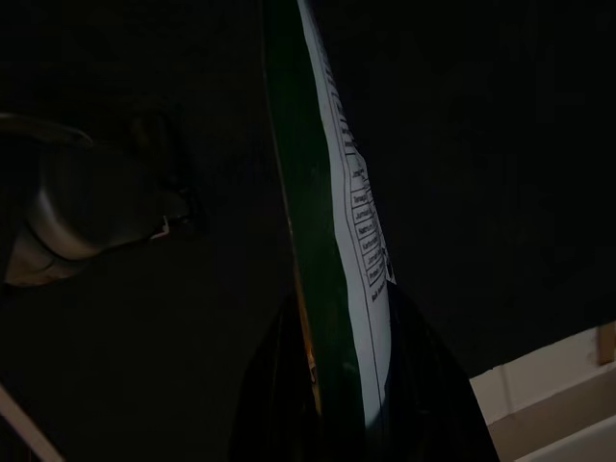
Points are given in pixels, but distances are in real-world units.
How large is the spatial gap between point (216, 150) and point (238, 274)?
7.21 inches

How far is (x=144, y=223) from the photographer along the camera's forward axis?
0.315 m

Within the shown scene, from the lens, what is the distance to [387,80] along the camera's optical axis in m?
0.540

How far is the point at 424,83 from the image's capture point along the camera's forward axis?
1.803 feet

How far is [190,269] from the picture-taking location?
566mm

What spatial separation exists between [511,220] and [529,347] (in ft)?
0.891

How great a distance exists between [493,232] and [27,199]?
60.2cm

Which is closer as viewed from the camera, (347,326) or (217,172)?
(347,326)

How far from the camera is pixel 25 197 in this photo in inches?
7.83

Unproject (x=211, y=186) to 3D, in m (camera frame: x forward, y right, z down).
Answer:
(0.550, -0.138, -0.055)

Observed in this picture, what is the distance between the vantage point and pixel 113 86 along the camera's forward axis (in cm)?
50.2

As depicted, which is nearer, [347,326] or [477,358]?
[347,326]

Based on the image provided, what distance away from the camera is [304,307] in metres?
0.067

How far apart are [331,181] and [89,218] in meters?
0.215

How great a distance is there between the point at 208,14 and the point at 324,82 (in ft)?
1.662

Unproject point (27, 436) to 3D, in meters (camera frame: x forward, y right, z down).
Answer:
(0.589, -0.428, 0.322)

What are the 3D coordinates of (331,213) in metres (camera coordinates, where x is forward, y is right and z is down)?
(0.069, 0.004, -0.002)

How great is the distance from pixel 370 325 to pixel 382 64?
531 mm

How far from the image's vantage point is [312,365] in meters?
0.067

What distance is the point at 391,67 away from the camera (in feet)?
1.761

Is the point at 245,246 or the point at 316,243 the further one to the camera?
the point at 245,246
